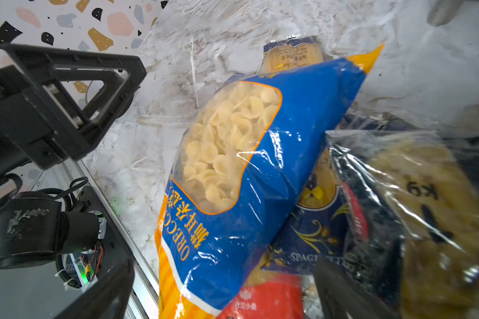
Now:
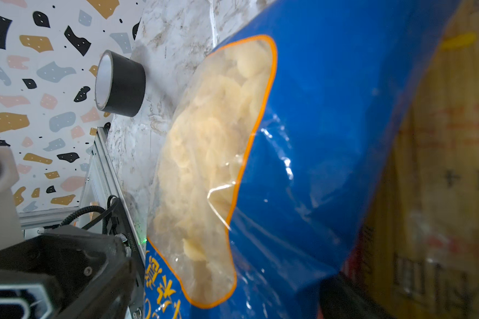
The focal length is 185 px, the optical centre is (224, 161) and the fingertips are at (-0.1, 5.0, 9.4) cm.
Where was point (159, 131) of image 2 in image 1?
[146, 123]
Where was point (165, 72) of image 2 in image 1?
[154, 87]
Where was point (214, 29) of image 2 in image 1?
[193, 66]
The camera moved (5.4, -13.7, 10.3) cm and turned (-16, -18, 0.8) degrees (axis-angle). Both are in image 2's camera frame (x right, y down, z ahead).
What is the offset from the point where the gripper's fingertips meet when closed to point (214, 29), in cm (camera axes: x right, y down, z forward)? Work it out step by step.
Same point in image 1: (193, 66)
Lens distortion: small, but non-square pixels can throw off triangulation
Depth ≈ 20.6 cm
Right of the camera ≈ -1.1 cm
Down from the camera ≈ -13.8 cm
From the fingertips = (right, down, depth) − fingertips = (-1.1, -13.8, 20.6) − (-0.1, 5.0, 9.4) = (-1.0, -18.8, 11.2) cm
Would the fingertips close on that exact spot? no
